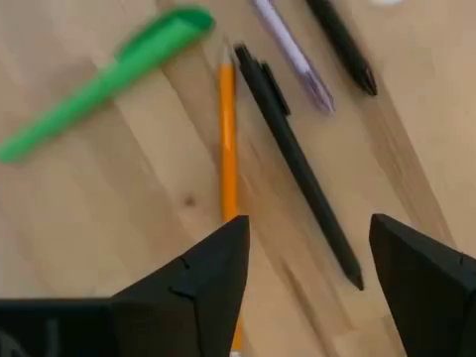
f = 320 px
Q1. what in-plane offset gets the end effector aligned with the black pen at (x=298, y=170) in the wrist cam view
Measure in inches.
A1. 0.2 inches left and 0.0 inches up

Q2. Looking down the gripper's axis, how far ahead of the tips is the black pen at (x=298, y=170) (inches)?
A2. about 2.4 inches

